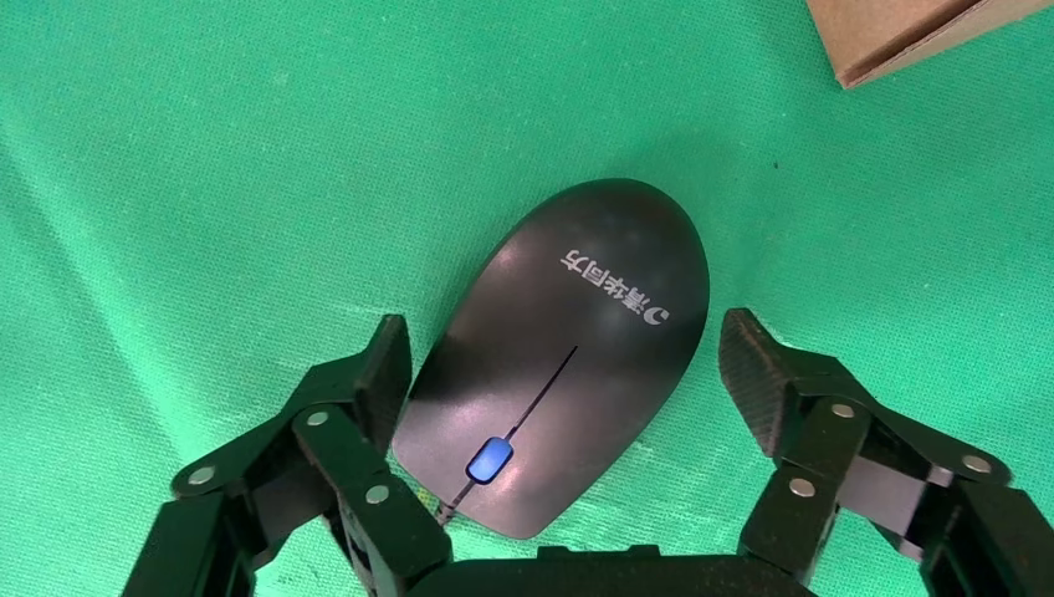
length estimate for the black oval mouse at 558,361	10 centimeters.
the black oval mouse at 558,361 real width	6 centimeters.
depth at the black oval mouse at 558,361	14 centimeters.
